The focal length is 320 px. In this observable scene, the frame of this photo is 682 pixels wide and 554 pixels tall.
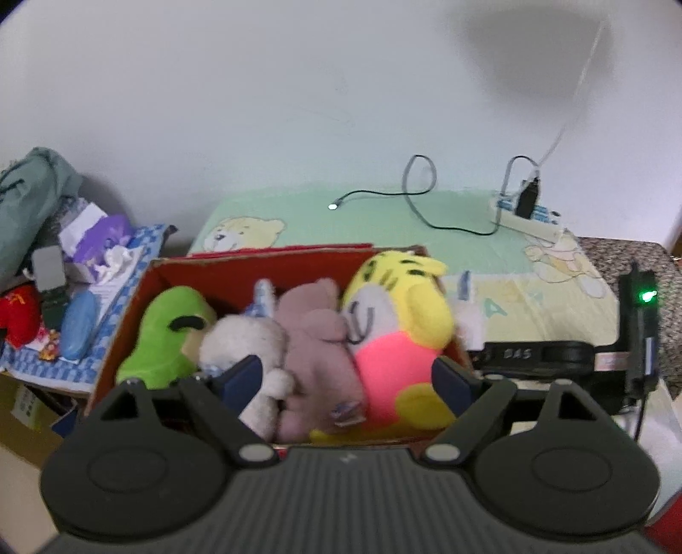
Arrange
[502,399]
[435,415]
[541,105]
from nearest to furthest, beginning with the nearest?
[502,399] < [435,415] < [541,105]

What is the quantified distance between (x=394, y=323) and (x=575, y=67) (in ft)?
2.42

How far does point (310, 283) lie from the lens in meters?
0.30

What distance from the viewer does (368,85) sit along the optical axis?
1.715ft

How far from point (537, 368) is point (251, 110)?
24.74 inches

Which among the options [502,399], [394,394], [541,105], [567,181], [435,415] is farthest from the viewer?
[567,181]

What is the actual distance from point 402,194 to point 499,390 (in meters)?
0.62

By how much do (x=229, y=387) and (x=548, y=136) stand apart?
2.615ft

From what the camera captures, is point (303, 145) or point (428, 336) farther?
point (303, 145)

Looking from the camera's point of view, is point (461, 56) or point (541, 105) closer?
point (461, 56)

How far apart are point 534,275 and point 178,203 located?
30.24 inches

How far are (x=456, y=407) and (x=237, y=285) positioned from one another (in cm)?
26.7

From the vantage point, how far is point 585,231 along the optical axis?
0.77 metres

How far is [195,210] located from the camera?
26.72 inches

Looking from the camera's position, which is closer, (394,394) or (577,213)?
(394,394)

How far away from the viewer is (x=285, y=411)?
0.22 m

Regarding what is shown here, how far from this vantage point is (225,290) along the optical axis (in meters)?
0.32

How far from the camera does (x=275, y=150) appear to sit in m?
0.60

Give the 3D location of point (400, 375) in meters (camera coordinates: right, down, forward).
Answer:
(0.033, 0.062, 0.211)

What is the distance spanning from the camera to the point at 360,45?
0.47 meters

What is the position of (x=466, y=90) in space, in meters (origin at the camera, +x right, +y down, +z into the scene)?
(0.232, -0.394, 0.524)

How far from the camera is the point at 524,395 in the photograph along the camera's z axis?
0.08 metres

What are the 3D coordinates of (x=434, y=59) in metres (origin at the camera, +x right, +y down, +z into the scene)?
(0.158, -0.434, 0.482)
